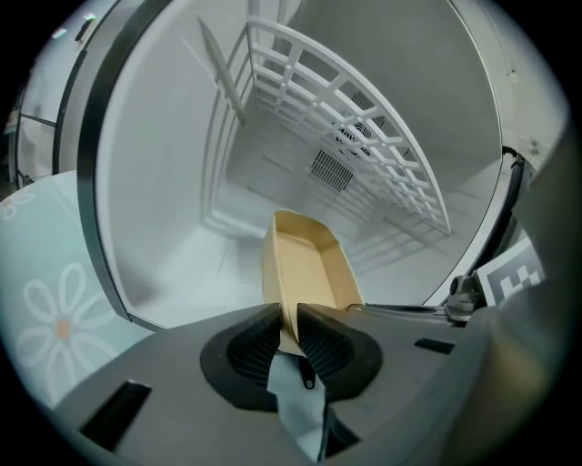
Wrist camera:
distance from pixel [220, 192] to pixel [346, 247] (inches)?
Looks like 11.8 in.

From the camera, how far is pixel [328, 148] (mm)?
Approximately 215 mm.

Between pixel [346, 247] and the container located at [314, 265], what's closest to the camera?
The container located at [314, 265], it seems.

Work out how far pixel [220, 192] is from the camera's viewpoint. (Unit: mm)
209 mm from the camera.

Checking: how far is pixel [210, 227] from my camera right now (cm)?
The camera is 19.5 cm from pixel [210, 227].

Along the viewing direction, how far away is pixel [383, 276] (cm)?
Depth: 24.9 cm.

